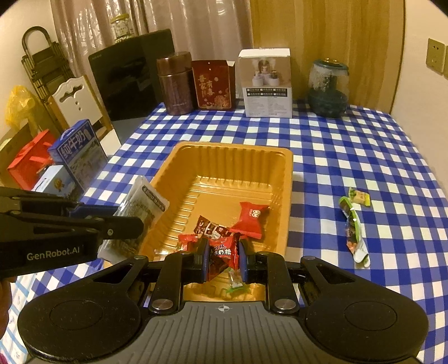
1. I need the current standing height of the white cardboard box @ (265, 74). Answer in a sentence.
Its top is 7.1 in up.
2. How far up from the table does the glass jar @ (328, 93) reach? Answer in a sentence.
It's 6.3 in tall.
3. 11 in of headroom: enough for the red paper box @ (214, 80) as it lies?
yes
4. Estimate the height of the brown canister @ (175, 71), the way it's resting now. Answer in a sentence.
I'd say 7.2 in.
